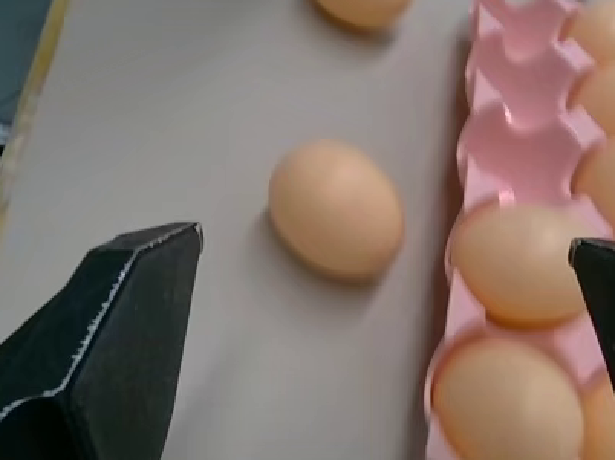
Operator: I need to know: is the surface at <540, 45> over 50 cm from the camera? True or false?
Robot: False
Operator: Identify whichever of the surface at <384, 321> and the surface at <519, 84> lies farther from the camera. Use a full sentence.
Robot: Seen from the camera, of the surface at <384, 321> and the surface at <519, 84> the further one is the surface at <519, 84>.
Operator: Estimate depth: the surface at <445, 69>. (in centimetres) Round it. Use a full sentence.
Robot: The surface at <445, 69> has a depth from the camera of 28 cm.
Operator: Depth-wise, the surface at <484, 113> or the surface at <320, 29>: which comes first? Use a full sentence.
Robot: For the surface at <484, 113> versus the surface at <320, 29>, closer to the camera is the surface at <484, 113>.
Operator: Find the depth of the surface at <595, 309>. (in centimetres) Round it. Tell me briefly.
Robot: The surface at <595, 309> sits 9 cm from the camera.
